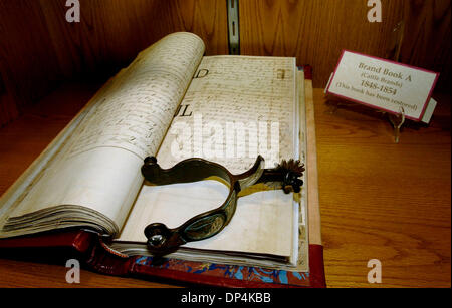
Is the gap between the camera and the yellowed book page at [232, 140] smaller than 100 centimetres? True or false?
true
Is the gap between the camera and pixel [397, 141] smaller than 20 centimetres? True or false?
false
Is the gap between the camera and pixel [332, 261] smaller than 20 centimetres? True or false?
false
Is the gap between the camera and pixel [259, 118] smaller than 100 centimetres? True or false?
true
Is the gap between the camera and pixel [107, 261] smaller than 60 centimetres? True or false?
true
